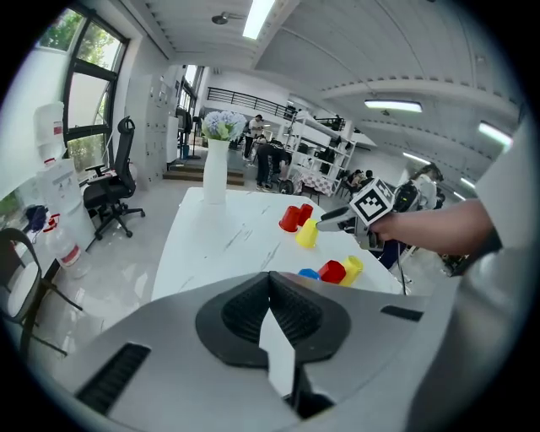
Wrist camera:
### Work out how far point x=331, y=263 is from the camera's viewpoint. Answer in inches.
9.9 in, roughly.

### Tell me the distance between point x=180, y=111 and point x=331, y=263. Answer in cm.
About 475.2 cm, straight-line.

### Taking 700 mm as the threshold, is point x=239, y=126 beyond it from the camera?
No

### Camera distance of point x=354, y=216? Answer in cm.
25.8 cm.

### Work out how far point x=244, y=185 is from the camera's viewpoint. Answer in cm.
It's about 294.9 cm away.

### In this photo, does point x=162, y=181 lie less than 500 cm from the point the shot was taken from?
Yes

